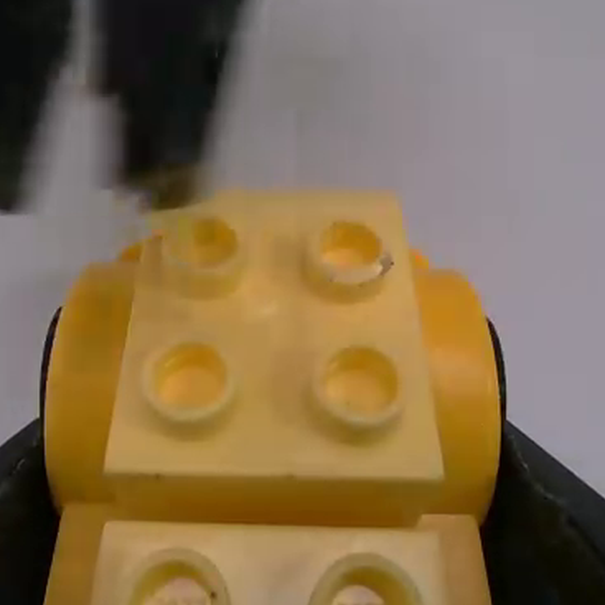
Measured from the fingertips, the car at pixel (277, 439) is 3.4 centimetres away.
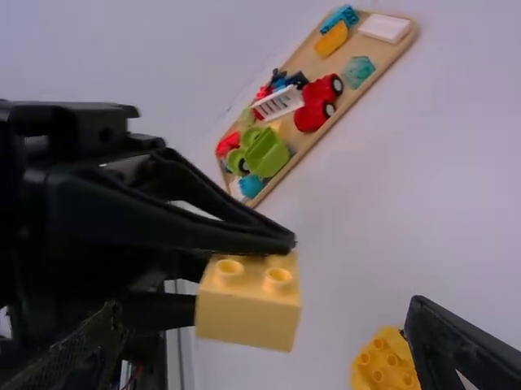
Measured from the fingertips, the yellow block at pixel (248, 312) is 0.6 centimetres away.
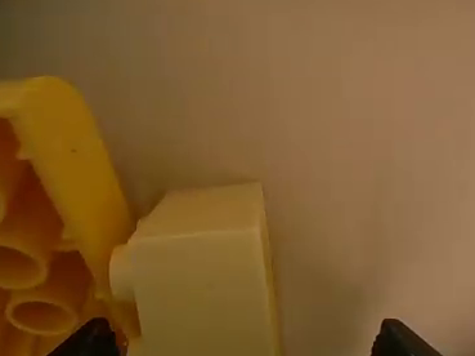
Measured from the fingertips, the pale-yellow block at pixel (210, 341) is 1.7 centimetres away.
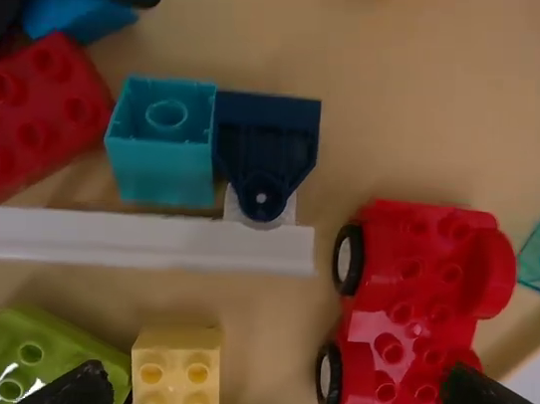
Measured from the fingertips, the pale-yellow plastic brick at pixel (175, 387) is 6.5 centimetres away.
